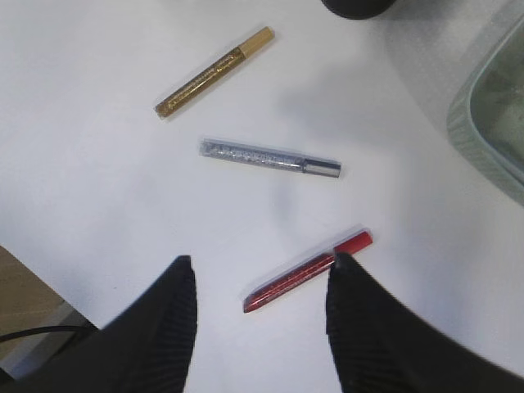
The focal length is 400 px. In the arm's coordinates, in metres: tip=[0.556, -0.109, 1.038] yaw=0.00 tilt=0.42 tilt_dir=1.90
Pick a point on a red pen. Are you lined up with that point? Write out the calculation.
Red pen: pixel (309, 269)
Spot straight below the gripper: (292, 199)
Gap right in the image ≈ 0.016 m
Gap up in the image ≈ -0.060 m
Image right, in the arm's axes = (cos(yaw), sin(yaw)) = (cos(0.00), sin(0.00)) = (1.000, 0.000)
Image up, in the arm's axes = (-sin(yaw), cos(yaw)) = (0.000, 1.000)
Move = gap right * image right + gap up * image up = 0.016 * (1.000, 0.000) + (-0.060) * (0.000, 1.000) = (0.016, -0.060) m
New position = tip + move = (0.556, -0.109) + (0.016, -0.060) = (0.572, -0.169) m
Length of the move = sqrt(0.016^2 + (-0.060)^2) = 0.062 m
Lined up (within 0.02 m)? 0.062 >= 0.02, so no
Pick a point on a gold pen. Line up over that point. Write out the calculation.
Gold pen: pixel (233, 57)
Spot straight below the gripper: (292, 199)
Gap right in the image ≈ -0.054 m
Gap up in the image ≈ 0.130 m
Image right, in the arm's axes = (cos(yaw), sin(yaw)) = (cos(0.00), sin(0.00)) = (1.000, 0.000)
Image up, in the arm's axes = (-sin(yaw), cos(yaw)) = (0.000, 1.000)
Move = gap right * image right + gap up * image up = -0.054 * (1.000, 0.000) + 0.130 * (0.000, 1.000) = (-0.054, 0.130) m
New position = tip + move = (0.556, -0.109) + (-0.054, 0.130) = (0.502, 0.021) m
Length of the move = sqrt((-0.054)^2 + 0.130^2) = 0.141 m
Already lined up (within 0.02 m)? 0.141 >= 0.02, so no
